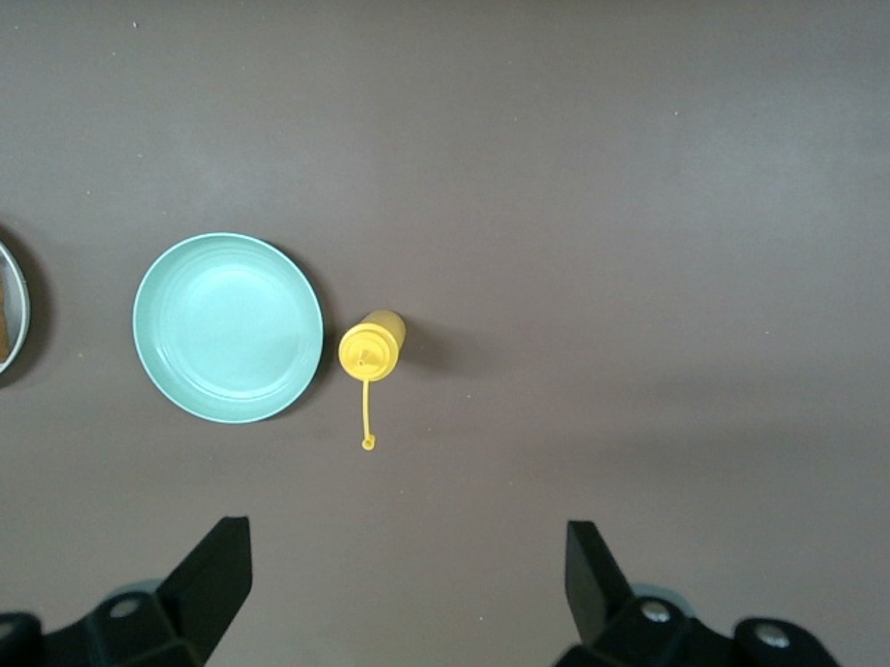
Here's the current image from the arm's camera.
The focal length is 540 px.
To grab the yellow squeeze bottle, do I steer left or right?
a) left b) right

a

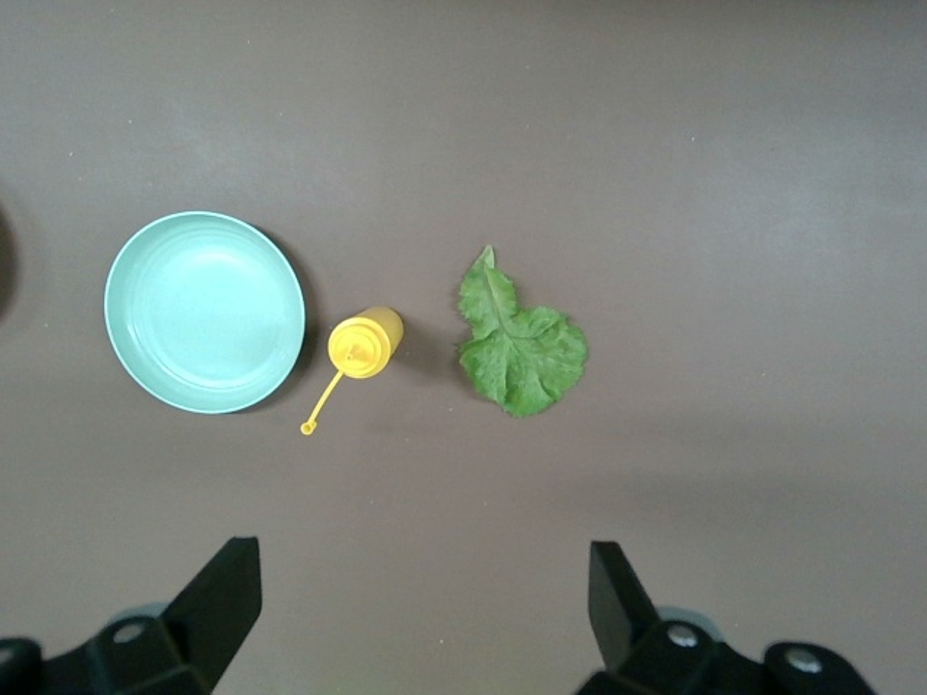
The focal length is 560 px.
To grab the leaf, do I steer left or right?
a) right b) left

a

